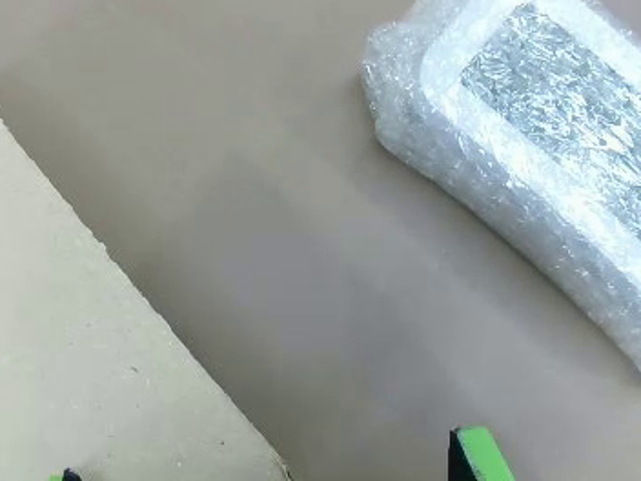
Find the distance between the spot at pixel x=37, y=480 and the camera. In metres, please.
0.127 m
What's the camera depth reading for the spot at pixel x=111, y=449, in metres?
0.129 m
Are the camera and the spot at pixel x=581, y=157 separated by more than 0.07 m?
Yes
Estimate the distance between the camera and the spot at pixel x=335, y=166. In metres, please.
0.206 m
Depth reading at the spot at pixel x=416, y=203, in metres?
0.204 m
From where this photo was taken, how far away is the spot at pixel x=335, y=310, in metres?
0.198 m
Camera distance of the spot at pixel x=394, y=368, in metres?
0.195 m
